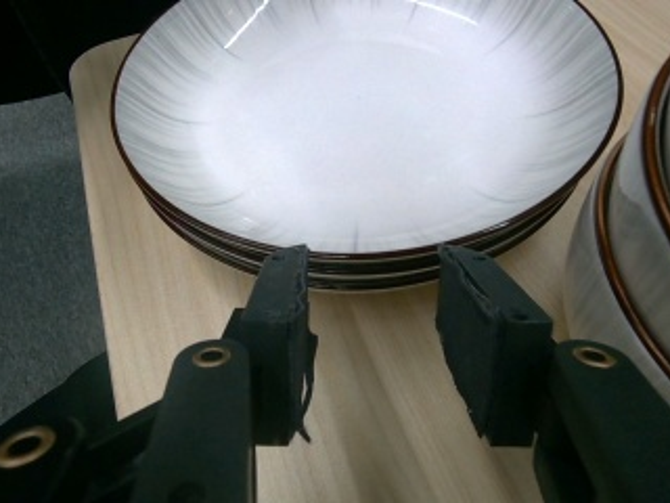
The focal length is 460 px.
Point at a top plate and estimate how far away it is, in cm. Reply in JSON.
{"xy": [361, 126], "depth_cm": 19.7}
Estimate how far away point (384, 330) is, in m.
0.160
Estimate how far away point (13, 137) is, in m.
1.155
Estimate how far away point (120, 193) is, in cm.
20.4
